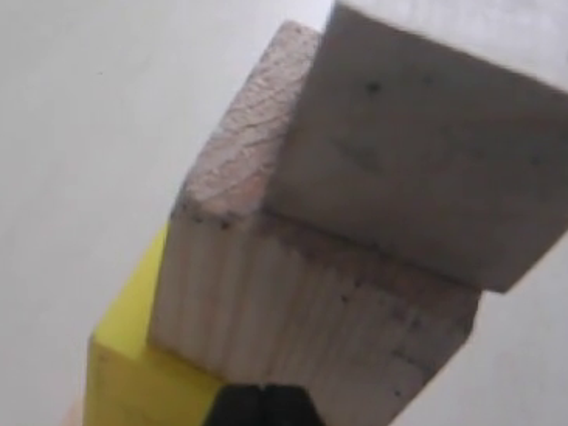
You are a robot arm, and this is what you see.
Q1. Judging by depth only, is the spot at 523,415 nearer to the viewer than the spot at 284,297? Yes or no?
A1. No

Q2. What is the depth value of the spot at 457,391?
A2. 33.1 cm

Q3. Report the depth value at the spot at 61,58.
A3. 38.8 cm

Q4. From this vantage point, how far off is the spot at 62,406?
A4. 28.1 cm

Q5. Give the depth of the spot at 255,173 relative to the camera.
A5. 12.0 cm

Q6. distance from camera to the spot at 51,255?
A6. 31.9 cm

